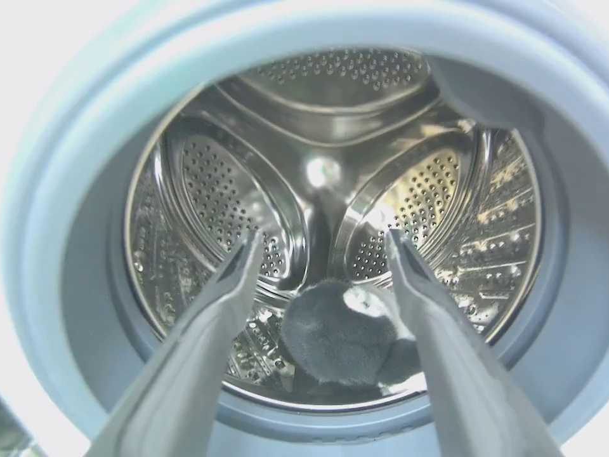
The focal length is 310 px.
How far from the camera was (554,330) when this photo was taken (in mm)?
194

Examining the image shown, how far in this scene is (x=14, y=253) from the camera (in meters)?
0.14

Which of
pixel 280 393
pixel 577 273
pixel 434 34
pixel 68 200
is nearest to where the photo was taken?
pixel 434 34

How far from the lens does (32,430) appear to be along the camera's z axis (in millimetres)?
190

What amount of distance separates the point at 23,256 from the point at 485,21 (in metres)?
0.21

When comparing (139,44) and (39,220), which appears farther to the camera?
(39,220)

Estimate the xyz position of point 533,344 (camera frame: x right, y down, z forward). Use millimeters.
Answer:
(166, 85, 211)

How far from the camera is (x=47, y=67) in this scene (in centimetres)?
11.4

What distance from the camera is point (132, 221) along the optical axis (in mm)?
226

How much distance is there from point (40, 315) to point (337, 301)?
0.745 feet

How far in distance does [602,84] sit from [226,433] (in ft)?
1.05

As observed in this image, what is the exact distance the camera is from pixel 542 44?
3.85 inches

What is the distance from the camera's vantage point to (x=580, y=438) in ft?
0.61

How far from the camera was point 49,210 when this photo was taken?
13.2 centimetres

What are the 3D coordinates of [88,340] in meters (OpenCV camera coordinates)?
(-0.120, 0.062, 0.179)

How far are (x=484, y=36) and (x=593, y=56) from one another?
0.145 ft

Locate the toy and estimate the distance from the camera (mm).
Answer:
(337, 336), 306 mm
